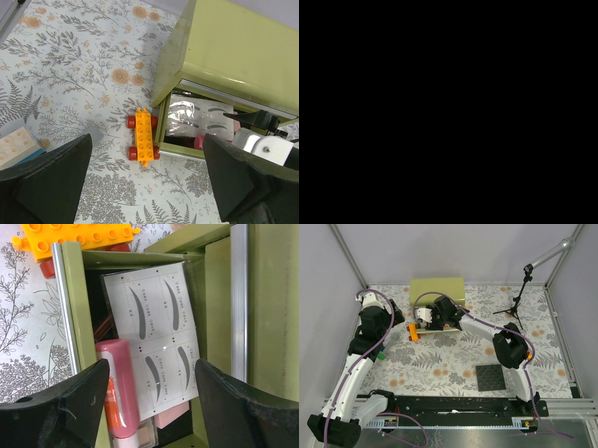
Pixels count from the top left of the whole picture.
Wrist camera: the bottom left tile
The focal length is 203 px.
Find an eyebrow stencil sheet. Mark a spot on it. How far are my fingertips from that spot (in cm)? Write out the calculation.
Where the fingertips would meet: pixel (151, 363), depth ≈ 14.9 cm
Eyebrow stencil sheet: pixel (158, 340), depth ≈ 20.7 cm
Forward = object depth - fingertip depth = 20.7 - 14.9 = 5.8 cm
Right of the fingertips ≈ 0.7 cm
Down from the fingertips ≈ -1.6 cm
Distance = √(forward² + right² + down²) = √(5.8² + 0.7² + (-1.6)²) = 6.1 cm
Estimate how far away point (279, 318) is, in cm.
11.6
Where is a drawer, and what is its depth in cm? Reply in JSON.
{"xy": [75, 307], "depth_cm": 14.6}
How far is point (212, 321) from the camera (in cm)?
18.4
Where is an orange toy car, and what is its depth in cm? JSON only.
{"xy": [79, 235], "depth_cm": 17.8}
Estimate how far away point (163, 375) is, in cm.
21.2
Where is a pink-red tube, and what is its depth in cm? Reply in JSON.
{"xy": [117, 388], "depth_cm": 16.7}
